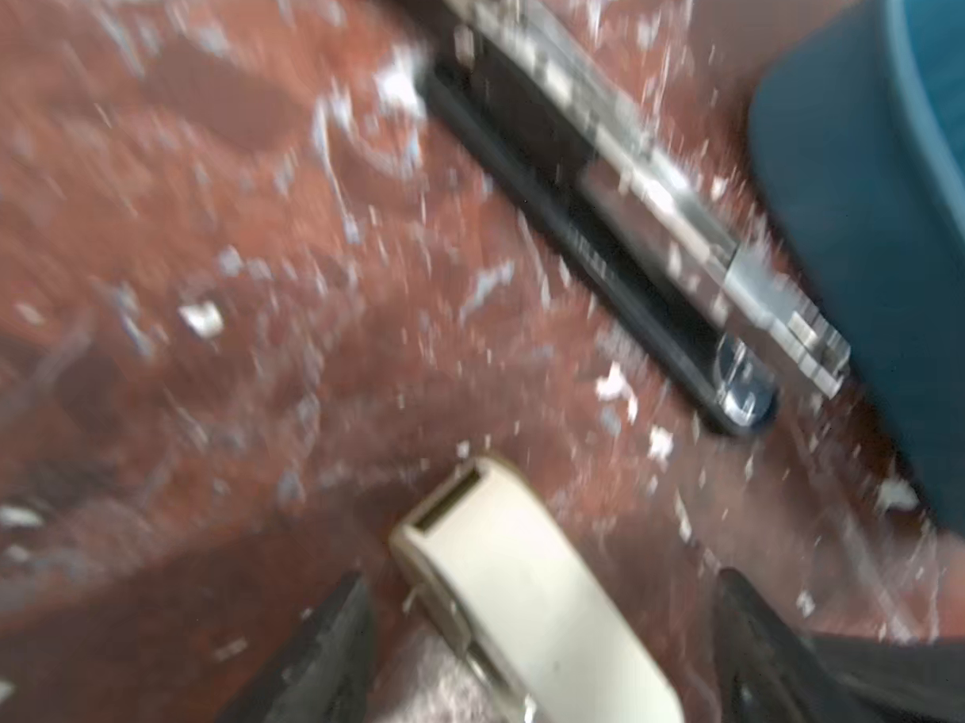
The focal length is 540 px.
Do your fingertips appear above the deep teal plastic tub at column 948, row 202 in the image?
no

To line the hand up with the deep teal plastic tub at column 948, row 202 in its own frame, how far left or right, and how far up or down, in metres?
0.121 metres to the right and 0.041 metres up

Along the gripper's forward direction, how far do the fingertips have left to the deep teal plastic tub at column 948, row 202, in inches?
3.5 inches

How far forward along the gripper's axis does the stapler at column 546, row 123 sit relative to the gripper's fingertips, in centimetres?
8.0 centimetres

